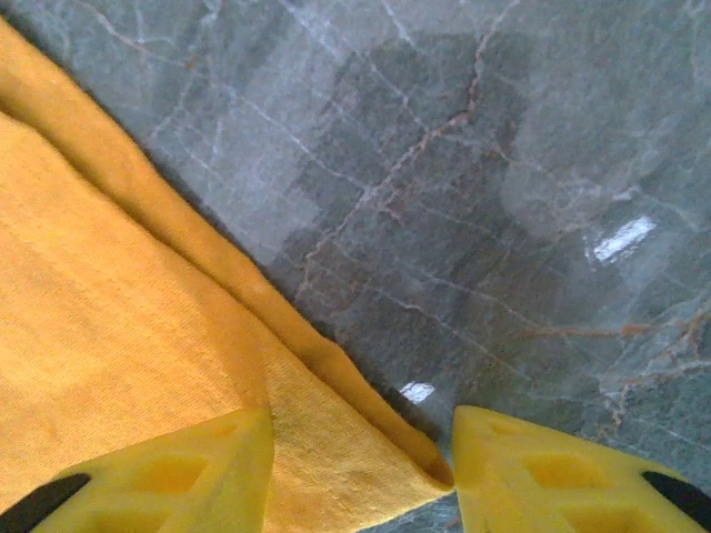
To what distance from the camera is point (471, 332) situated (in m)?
0.084

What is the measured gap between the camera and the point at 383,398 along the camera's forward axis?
9.3cm

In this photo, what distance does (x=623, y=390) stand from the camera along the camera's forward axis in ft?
0.272

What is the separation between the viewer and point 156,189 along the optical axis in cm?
8.3

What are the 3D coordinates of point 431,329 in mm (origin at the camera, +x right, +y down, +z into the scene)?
(14, 13, 85)

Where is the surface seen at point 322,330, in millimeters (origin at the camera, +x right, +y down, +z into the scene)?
(-8, 14, 89)

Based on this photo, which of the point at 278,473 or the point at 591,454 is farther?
the point at 278,473

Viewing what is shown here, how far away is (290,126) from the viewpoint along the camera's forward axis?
0.076m

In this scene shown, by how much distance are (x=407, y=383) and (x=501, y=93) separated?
58 mm

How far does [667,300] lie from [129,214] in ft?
0.331

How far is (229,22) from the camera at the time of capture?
72 mm

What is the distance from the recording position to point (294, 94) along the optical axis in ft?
0.244

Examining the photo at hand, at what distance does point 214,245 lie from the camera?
0.280 ft

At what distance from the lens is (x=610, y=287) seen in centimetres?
7.7

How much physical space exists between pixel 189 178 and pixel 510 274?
0.063 metres

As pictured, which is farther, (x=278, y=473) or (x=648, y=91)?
(x=278, y=473)

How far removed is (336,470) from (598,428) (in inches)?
2.14

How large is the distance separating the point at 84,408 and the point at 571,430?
0.109 m

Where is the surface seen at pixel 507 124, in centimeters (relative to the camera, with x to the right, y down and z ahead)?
(2.4, -2.3, 7.1)

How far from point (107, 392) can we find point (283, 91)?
7.8 centimetres
